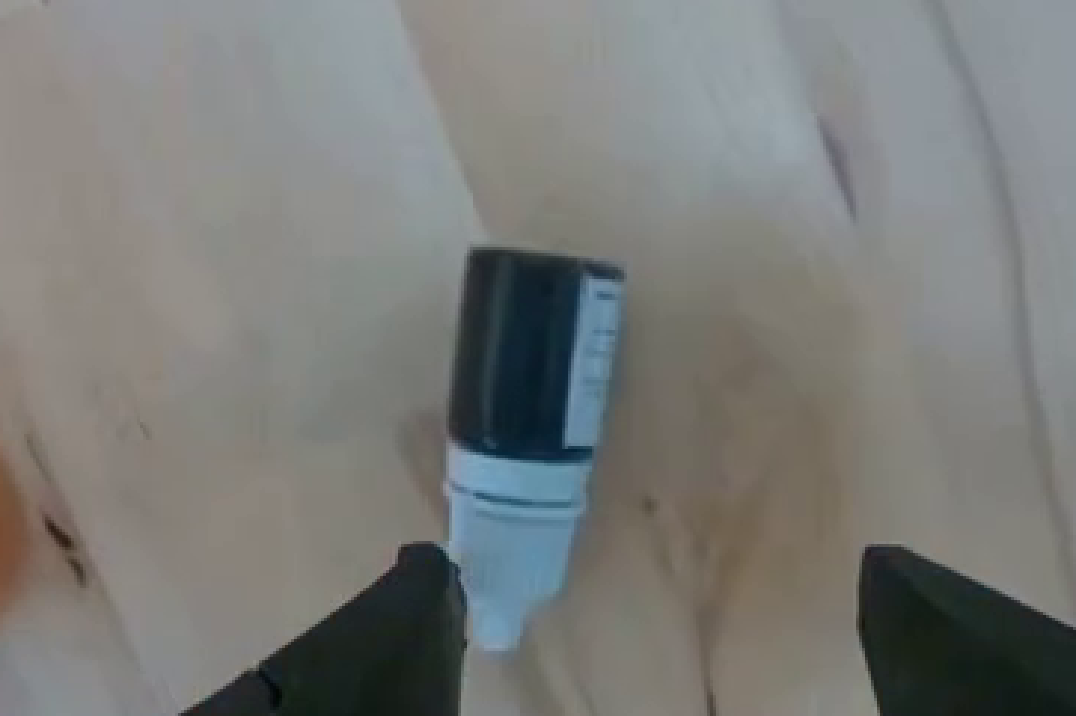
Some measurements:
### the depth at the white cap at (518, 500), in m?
Maybe 0.113 m.

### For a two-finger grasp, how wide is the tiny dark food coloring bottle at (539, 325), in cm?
Approximately 1.7 cm.

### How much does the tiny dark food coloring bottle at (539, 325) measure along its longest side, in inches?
Roughly 1.9 in.

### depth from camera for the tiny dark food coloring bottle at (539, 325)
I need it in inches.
Estimated at 4.4 in.

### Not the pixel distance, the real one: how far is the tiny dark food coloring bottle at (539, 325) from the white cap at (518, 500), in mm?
It's about 21 mm.

